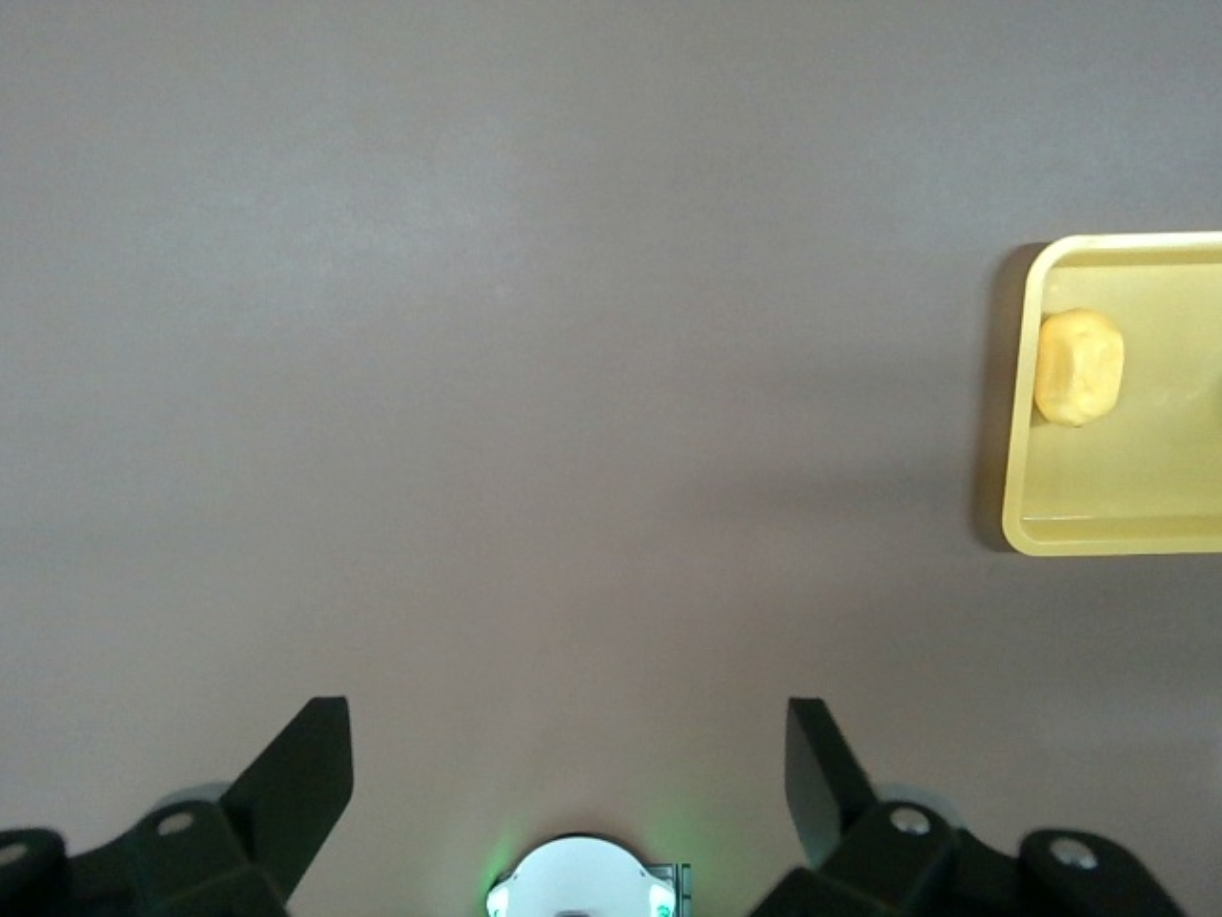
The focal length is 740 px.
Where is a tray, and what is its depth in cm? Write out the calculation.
Position in the image: (1127, 482)
Endpoints: (1112, 235), (1112, 553)
Size in pixels = 553 − 235 = 318 px
Real size ≈ 26.1 cm
Depth = focal length × real size / size in pixels = 740 × 26.1 / 318 = 60.7 cm
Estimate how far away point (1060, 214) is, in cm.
58.3
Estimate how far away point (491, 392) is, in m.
0.63
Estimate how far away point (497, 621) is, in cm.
67.5
